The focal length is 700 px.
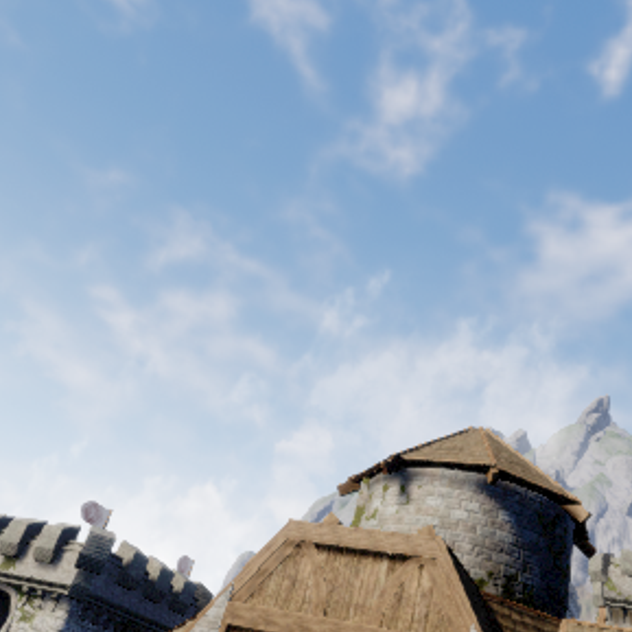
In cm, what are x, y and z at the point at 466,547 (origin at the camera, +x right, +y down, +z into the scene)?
(337, 532, 1486)

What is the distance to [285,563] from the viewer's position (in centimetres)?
1275

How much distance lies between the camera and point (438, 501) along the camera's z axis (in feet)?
51.3

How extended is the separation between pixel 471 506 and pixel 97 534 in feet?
88.3

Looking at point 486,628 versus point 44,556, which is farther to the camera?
point 44,556

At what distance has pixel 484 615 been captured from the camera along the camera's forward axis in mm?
12540

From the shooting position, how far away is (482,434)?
18.2 metres

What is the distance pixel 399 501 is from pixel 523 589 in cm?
336

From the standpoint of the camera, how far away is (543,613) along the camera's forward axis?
1417cm

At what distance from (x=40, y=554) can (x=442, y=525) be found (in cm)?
2903

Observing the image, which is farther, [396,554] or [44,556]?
[44,556]

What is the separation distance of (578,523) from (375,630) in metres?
7.80

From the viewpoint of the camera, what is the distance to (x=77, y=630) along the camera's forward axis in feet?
118

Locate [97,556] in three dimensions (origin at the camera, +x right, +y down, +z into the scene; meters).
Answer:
(-10.92, 12.86, 36.28)

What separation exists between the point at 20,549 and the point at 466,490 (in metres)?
30.9

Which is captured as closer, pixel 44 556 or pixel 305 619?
pixel 305 619

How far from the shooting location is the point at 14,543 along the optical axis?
38.3 metres

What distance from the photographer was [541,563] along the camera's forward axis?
1509 centimetres

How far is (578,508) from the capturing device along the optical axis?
1572cm

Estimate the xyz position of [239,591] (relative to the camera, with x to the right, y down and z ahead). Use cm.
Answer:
(-133, 524, 1272)

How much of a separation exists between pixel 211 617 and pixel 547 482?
854cm
